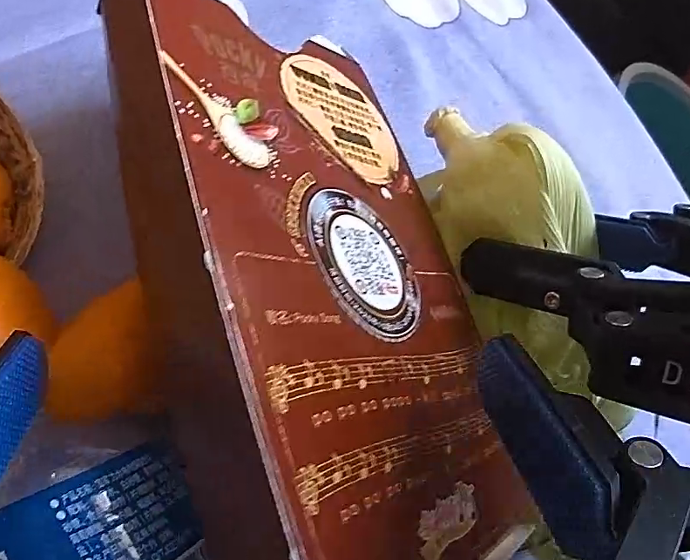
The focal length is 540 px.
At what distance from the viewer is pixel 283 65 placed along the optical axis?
0.150 meters

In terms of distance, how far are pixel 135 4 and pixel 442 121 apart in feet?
0.378

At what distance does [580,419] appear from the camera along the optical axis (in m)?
0.086

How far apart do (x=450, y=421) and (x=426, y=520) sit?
30mm

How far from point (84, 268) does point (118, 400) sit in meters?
0.060

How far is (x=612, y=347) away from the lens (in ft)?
0.370

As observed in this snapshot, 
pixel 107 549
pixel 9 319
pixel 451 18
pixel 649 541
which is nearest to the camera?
pixel 649 541

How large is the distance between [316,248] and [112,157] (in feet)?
0.334

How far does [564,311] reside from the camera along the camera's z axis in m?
0.143

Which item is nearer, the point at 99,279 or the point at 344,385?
the point at 344,385

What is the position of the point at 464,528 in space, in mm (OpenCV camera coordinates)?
(30, 59, 115)

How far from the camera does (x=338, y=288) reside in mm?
120

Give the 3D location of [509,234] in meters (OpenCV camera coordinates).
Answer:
(0.052, -0.013, 0.163)

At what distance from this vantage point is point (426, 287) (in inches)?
5.99

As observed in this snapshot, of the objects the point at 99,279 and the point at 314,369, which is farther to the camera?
the point at 99,279

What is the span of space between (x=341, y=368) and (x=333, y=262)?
27 mm

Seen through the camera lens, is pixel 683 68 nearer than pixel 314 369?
No

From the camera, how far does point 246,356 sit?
3.61 inches

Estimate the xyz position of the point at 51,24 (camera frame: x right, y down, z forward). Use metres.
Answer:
(-0.123, -0.106, 0.183)

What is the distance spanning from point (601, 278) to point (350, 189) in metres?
0.074

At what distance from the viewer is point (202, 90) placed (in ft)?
0.375

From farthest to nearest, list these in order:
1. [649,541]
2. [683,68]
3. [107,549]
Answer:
[683,68] > [107,549] > [649,541]

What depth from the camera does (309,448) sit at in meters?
0.093
